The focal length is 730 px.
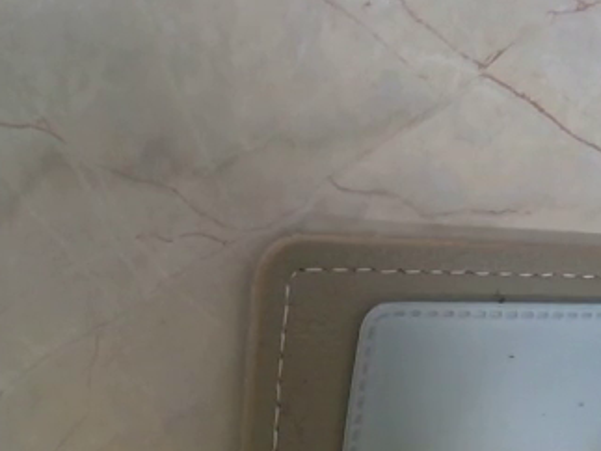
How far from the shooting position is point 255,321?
83 millimetres

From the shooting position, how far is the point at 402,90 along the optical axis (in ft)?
0.274

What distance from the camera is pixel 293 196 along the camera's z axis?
82 mm

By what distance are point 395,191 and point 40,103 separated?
0.039m

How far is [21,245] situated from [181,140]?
20 millimetres

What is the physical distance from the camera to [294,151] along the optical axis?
0.081 meters

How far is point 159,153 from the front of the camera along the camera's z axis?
0.254ft

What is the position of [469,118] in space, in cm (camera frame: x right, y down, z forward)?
(2.0, -1.2, 8.6)

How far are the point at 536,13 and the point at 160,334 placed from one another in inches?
2.20

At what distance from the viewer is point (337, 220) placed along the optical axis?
0.275ft

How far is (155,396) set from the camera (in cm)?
8.2

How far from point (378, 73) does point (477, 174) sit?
1.7 centimetres

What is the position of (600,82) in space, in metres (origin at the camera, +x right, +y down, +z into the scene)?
(0.036, -0.017, 0.090)

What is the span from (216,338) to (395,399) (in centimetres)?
2.4

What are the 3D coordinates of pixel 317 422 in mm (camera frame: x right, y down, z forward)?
(2, 24, 87)

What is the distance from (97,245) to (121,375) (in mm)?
15

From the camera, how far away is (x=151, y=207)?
7.8 centimetres

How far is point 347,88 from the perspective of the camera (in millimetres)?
82

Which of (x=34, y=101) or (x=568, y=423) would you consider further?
(x=568, y=423)
